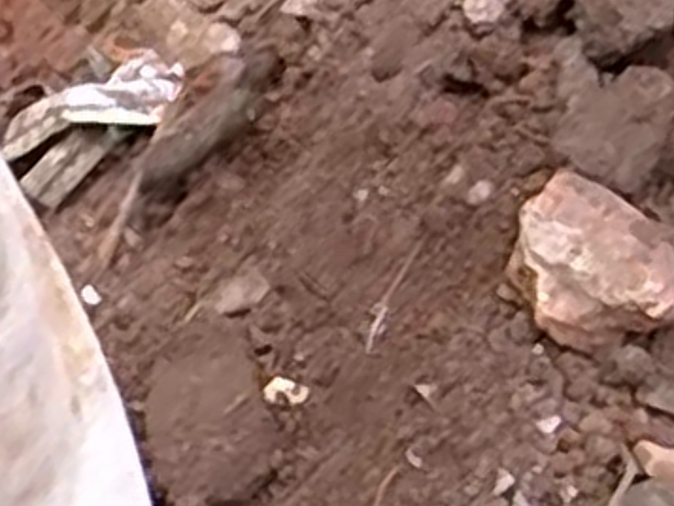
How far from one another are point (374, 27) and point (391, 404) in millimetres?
223

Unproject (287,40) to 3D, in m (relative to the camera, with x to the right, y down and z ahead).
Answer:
(-0.027, -0.121, 0.739)

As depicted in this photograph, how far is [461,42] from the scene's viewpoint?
63.5 cm

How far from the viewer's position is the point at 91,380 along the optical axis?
26.8cm

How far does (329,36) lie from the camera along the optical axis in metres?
0.72

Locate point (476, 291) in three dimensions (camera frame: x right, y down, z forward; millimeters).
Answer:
(66, 18, 592)

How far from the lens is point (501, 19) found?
2.040ft

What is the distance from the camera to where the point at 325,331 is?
0.65 m

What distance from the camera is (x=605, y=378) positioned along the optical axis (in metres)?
0.54

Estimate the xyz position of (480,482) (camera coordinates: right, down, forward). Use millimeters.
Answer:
(61, 98, 534)

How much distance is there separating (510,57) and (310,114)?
0.14 metres

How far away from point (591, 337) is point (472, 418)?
0.06 metres

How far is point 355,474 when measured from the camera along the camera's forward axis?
0.59 meters

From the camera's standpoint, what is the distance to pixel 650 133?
568 millimetres

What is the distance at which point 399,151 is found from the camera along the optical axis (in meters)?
0.65

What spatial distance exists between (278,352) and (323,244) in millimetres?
61

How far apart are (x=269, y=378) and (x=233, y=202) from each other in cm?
12.3

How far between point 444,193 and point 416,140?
0.04 meters
